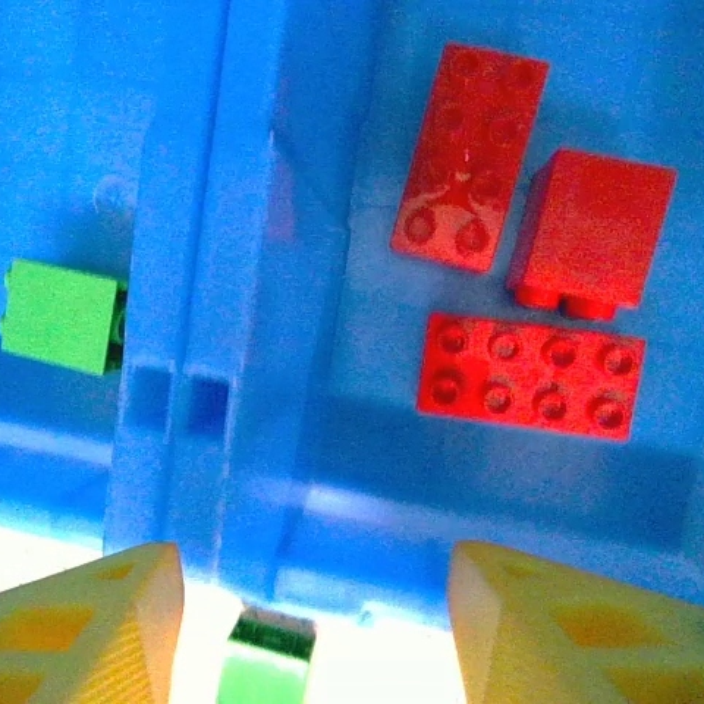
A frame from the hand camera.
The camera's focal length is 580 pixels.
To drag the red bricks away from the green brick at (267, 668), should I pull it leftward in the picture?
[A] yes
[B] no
[B]
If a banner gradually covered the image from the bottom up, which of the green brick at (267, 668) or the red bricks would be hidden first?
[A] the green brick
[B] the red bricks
[A]
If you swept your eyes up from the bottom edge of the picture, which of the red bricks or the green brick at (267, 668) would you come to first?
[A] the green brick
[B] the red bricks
[A]
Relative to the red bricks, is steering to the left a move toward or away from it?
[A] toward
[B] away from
[B]
